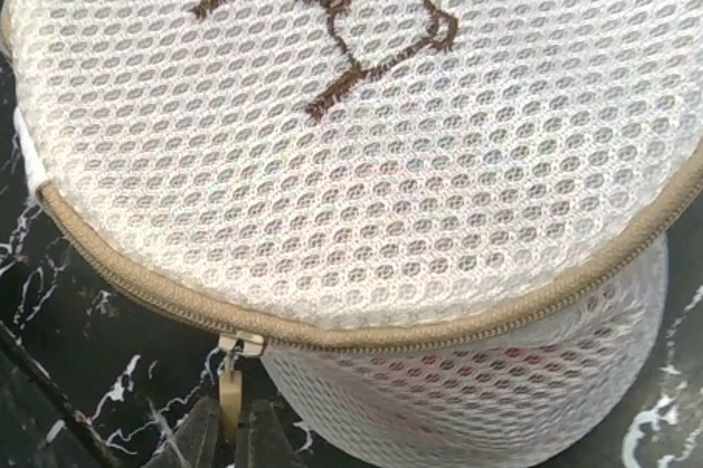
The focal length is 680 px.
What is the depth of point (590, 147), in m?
0.128
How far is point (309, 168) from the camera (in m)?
0.137
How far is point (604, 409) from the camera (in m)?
0.225
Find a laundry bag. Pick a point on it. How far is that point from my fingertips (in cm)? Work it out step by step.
Where the fingertips would meet: at (230, 415), depth: about 14.9 cm
Laundry bag: at (373, 154), depth: about 13.8 cm
Forward = object depth - fingertip depth = 13.8 - 14.9 = -1.1 cm
Right of the fingertips: about 3.0 cm
Down from the fingertips: about -5.5 cm
Total distance = sqrt(forward^2 + right^2 + down^2) = sqrt((-1.1)^2 + 3.0^2 + (-5.5)^2) = 6.4 cm
